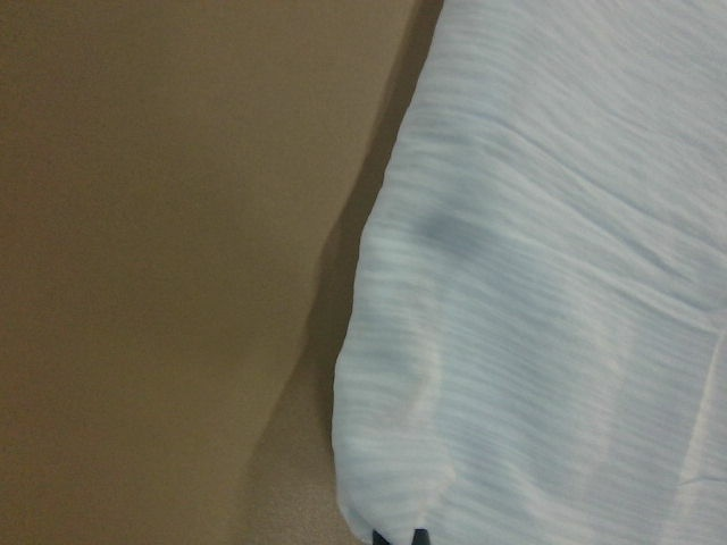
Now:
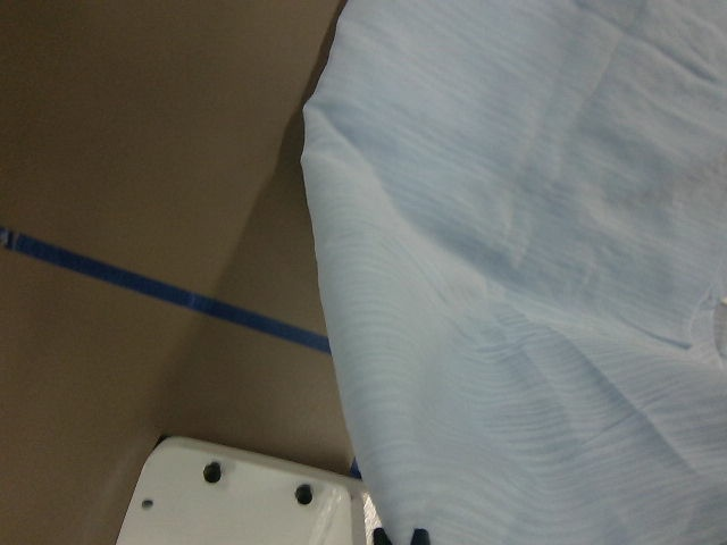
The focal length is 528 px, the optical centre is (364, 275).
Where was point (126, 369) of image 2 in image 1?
out of view
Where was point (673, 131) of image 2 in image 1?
out of view
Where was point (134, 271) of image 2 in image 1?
out of view
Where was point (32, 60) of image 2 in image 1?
out of view
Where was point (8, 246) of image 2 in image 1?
out of view
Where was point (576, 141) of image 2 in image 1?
out of view
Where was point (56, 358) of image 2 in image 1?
out of view
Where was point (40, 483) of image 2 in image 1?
out of view
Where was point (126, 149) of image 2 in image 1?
out of view
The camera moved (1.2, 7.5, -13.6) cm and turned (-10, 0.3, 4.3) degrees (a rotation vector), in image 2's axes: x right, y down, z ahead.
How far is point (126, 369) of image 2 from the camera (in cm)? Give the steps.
Match in image 1: out of view, so can't triangulate
Depth ≈ 30.9 cm
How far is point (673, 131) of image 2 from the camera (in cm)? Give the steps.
Match in image 1: out of view, so can't triangulate
Depth ≈ 36.7 cm
